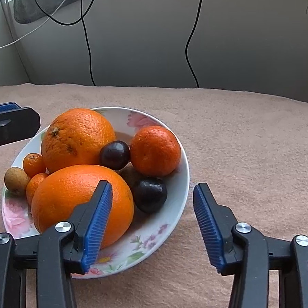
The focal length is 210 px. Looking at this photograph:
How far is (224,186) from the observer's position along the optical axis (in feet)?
0.62

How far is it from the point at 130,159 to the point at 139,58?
1.044 feet

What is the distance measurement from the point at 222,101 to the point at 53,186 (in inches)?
9.10

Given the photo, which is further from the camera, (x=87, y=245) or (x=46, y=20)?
(x=46, y=20)

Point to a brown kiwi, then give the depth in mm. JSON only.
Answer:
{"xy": [16, 180], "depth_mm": 160}

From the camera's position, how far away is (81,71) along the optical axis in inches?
18.38

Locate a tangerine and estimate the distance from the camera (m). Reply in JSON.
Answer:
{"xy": [155, 150], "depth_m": 0.154}

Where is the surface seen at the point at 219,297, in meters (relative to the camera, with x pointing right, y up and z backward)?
(0.048, -0.107, -0.124)

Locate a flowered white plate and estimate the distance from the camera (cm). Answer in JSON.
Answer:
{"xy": [177, 191], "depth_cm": 15.9}

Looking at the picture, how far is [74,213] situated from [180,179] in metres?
0.10

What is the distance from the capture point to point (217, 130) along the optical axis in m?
0.24

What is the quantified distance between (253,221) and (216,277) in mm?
58

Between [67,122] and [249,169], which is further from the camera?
[249,169]

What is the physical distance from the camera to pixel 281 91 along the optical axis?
38.6 cm

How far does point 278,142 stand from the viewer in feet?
0.70

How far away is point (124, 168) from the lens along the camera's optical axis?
0.17 m

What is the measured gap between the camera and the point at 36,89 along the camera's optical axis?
343mm

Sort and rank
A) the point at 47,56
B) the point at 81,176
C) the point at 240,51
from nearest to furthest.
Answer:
1. the point at 81,176
2. the point at 240,51
3. the point at 47,56

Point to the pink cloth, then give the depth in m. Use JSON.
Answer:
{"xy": [269, 157], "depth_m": 0.203}

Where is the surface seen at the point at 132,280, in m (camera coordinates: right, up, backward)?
(-0.016, -0.098, -0.140)

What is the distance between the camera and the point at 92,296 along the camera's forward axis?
0.432 feet
